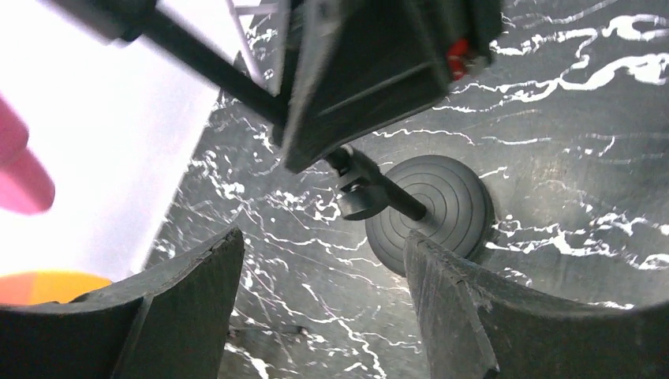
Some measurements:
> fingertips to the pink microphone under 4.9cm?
No.
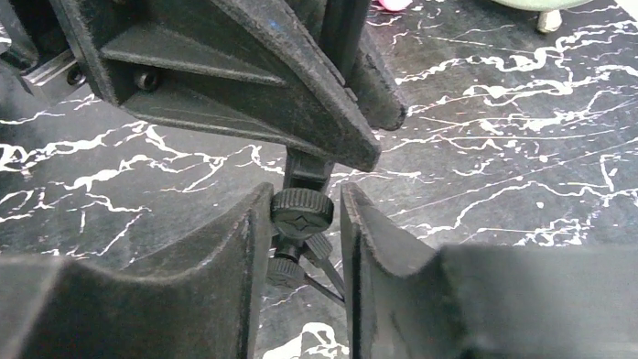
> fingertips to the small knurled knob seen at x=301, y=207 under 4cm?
Yes.
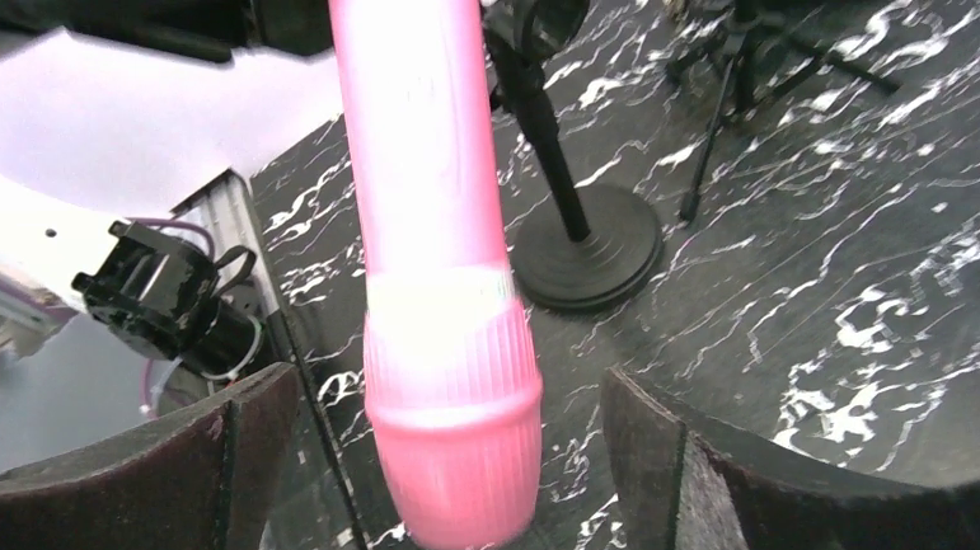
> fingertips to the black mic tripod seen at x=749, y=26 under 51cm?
Yes.
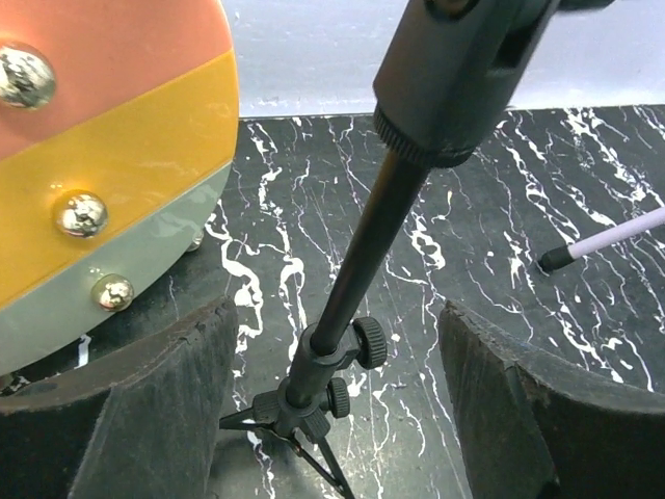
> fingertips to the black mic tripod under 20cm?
Yes.
